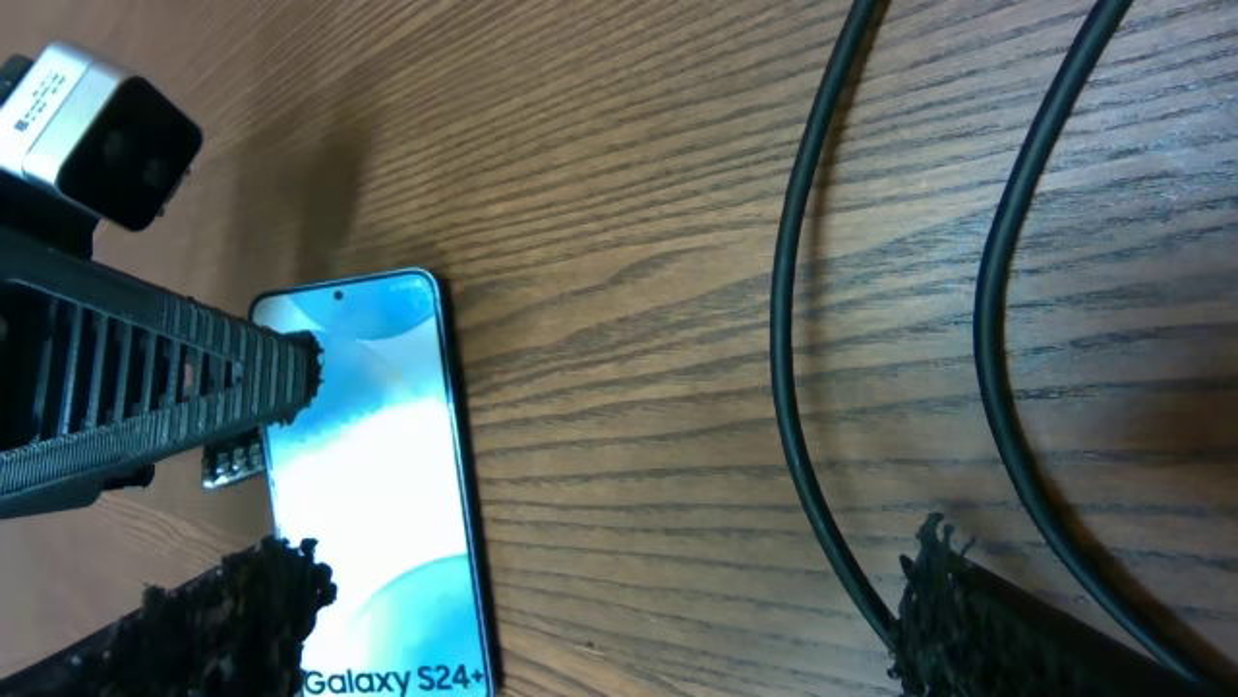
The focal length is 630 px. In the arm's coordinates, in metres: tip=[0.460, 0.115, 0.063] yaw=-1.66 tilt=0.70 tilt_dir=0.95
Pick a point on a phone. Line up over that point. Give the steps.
Phone: pixel (368, 457)
Spot straight below the gripper: (787, 468)
Offset right in the picture ≈ -0.145 m
Offset up in the picture ≈ -0.018 m
Picture right, in the arm's axes = (cos(yaw), sin(yaw)) = (cos(-1.66), sin(-1.66)) = (-0.089, -0.996)
Picture up, in the arm's axes = (-sin(yaw), cos(yaw)) = (0.996, -0.089)
Move = offset right * picture right + offset up * picture up = -0.145 * (-0.089, -0.996) + (-0.018) * (0.996, -0.089) = (-0.005, 0.146) m
New position = tip + move = (0.460, 0.115) + (-0.005, 0.146) = (0.455, 0.261) m
Distance to move = sqrt((-0.005)^2 + 0.146^2) = 0.146 m
Lined up already (within 0.02 m)? 0.146 >= 0.02, so no
